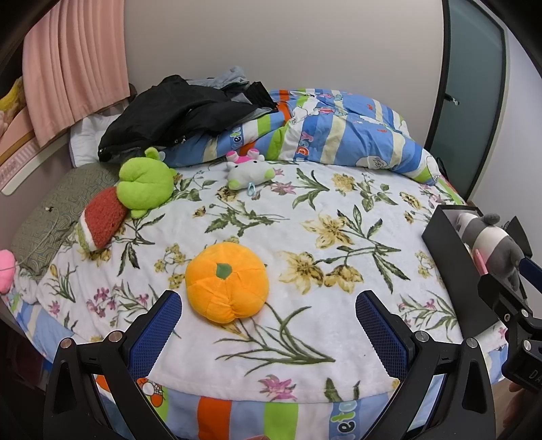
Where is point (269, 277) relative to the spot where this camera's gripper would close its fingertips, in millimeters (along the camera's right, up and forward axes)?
(1, -54, 267)

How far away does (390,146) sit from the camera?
2.000ft

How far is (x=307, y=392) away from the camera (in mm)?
242

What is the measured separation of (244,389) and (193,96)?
820 mm

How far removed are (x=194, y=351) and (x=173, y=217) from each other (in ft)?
1.216

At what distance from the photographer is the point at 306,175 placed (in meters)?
0.673

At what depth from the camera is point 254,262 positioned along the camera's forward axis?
0.351 m

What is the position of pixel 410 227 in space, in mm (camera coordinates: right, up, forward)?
(395, 11, 493)

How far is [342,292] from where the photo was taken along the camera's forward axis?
36.9cm

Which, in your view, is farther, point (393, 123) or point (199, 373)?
point (393, 123)

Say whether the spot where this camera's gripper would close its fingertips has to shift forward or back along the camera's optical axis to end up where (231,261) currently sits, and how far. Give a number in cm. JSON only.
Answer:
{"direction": "forward", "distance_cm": 20.5}

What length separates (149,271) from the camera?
399 mm

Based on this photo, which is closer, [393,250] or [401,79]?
[393,250]

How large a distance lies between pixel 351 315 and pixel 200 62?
1.461 metres

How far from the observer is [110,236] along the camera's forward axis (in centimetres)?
46.7

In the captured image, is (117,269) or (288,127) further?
(288,127)

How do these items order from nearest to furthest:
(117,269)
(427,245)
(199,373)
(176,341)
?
(199,373)
(176,341)
(117,269)
(427,245)

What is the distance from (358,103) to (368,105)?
66 millimetres

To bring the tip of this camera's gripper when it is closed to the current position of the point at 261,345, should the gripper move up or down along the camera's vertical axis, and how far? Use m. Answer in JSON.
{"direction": "down", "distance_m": 0.150}

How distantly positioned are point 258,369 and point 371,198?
1.794 ft

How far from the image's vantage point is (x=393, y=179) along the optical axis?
675 mm

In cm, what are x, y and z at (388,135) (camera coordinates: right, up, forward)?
(43.8, 35.5, 62.3)

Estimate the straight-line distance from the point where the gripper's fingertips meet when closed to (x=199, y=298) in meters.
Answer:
0.217

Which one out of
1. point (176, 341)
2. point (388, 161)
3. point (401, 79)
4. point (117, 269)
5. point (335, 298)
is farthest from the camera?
point (401, 79)

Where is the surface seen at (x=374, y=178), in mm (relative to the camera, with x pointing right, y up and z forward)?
(376, 190, 669)

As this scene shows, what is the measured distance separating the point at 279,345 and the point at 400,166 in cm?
72.7

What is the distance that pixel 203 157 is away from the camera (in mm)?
698
